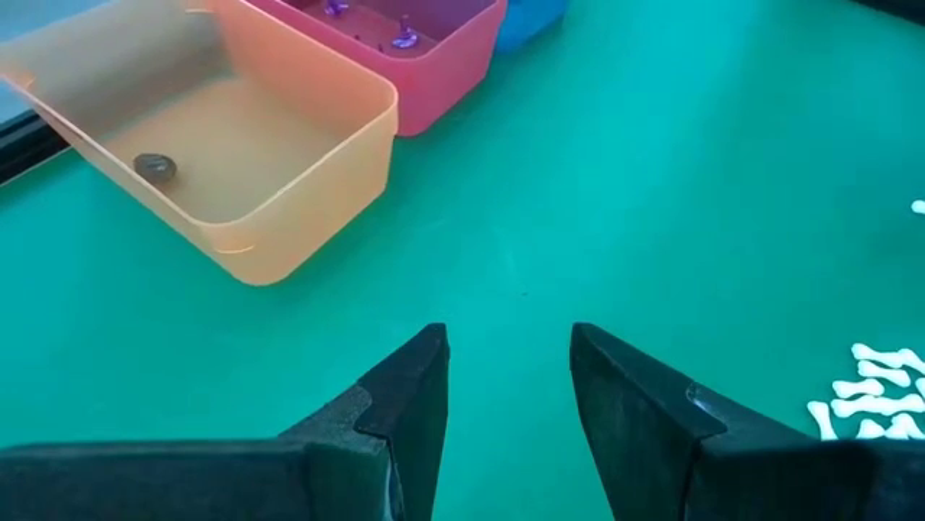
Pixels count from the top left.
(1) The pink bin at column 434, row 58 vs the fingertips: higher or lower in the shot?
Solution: higher
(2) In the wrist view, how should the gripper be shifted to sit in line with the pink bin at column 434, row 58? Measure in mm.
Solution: left: 31 mm, up: 77 mm
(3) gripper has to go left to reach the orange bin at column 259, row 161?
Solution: yes
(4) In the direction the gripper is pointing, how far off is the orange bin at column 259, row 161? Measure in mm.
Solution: 217 mm
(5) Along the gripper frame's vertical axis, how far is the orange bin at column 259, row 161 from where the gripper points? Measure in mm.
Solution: up: 14 mm
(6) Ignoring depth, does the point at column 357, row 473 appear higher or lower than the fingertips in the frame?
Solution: lower
